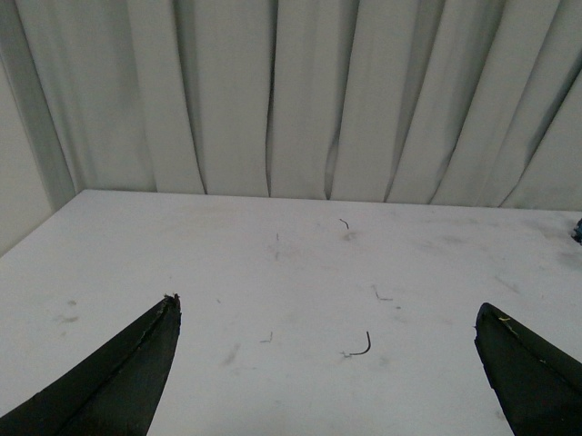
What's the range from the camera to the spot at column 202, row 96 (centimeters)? 58.6 centimeters
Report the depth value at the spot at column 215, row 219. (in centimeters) 64.0 centimeters
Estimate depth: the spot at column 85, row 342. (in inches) 15.9 inches
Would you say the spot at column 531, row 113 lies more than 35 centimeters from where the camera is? yes
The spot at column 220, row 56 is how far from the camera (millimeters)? 546 millimeters
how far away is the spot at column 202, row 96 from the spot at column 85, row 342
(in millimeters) 395 millimeters
